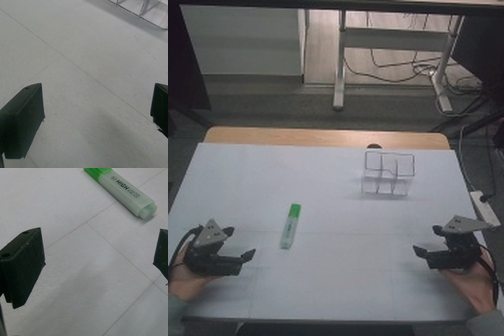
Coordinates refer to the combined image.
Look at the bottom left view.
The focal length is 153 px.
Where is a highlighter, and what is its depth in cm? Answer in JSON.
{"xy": [123, 190], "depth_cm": 17.4}
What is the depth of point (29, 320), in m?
0.12
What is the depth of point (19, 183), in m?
0.20
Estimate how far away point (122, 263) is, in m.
0.14
